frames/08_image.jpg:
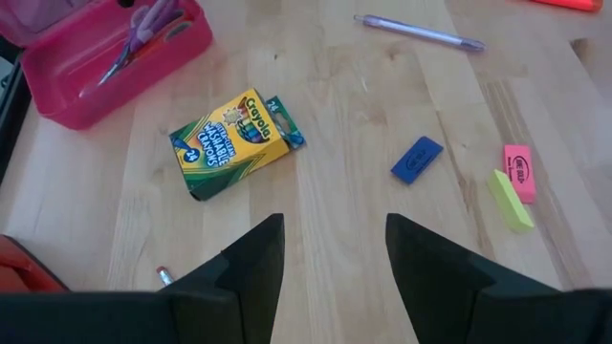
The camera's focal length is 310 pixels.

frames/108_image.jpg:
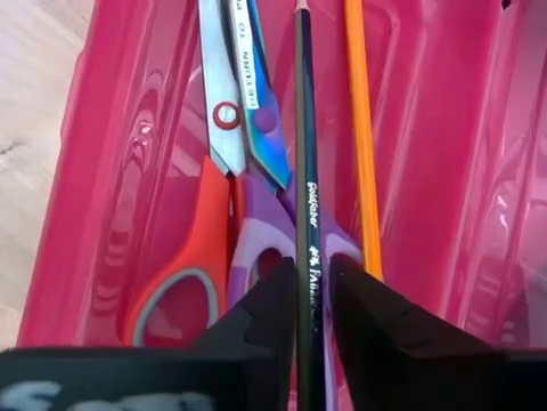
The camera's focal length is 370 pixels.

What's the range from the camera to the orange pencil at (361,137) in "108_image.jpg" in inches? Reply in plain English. 6.1 inches from the camera.
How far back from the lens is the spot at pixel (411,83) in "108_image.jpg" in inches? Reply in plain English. The camera is 6.4 inches from the spot at pixel (411,83) in "108_image.jpg".
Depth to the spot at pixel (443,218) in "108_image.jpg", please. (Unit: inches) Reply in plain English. The spot at pixel (443,218) in "108_image.jpg" sits about 6.4 inches away.
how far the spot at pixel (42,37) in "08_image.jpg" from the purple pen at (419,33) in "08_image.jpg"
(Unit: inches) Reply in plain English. approx 17.9 inches
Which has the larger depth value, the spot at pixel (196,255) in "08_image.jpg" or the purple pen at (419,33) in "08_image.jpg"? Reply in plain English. The farther one is the purple pen at (419,33) in "08_image.jpg".
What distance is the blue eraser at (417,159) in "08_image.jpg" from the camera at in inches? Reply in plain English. Looks like 10.5 inches.
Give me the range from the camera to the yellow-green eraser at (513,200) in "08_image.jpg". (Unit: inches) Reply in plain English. It's roughly 8.9 inches from the lens.
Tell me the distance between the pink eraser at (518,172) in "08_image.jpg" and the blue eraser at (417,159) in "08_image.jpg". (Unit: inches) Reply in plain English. approx 3.1 inches
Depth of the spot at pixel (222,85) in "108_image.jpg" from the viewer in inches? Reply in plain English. The depth is 5.8 inches.
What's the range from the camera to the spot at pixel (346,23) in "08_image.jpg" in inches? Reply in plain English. Maybe 13.8 inches.
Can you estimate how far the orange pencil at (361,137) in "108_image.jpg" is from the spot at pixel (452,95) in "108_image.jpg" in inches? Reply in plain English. They're about 1.9 inches apart.
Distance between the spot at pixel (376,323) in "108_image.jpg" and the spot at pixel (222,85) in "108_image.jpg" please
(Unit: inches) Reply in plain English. ~4.5 inches
